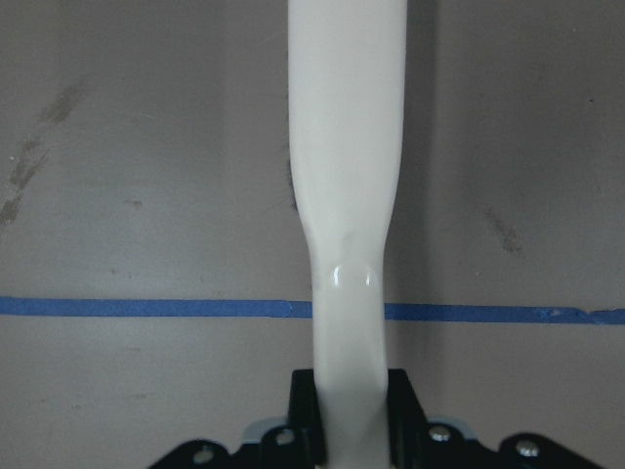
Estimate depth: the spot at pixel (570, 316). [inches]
10.8 inches
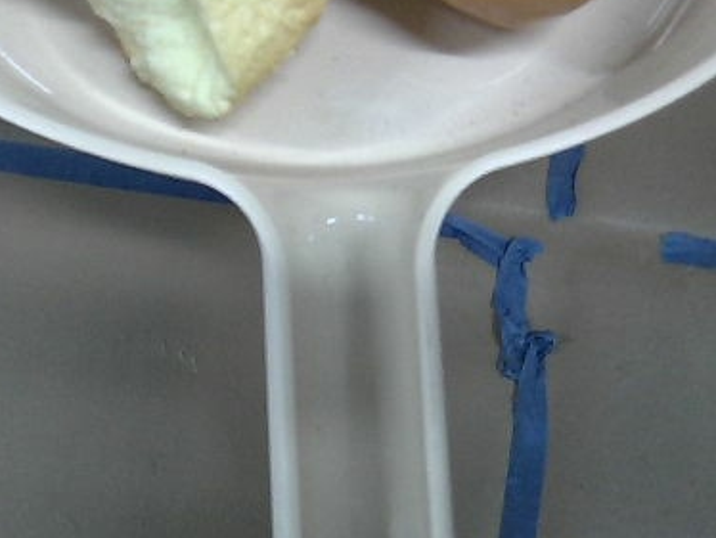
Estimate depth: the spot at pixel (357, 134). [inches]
8.5 inches
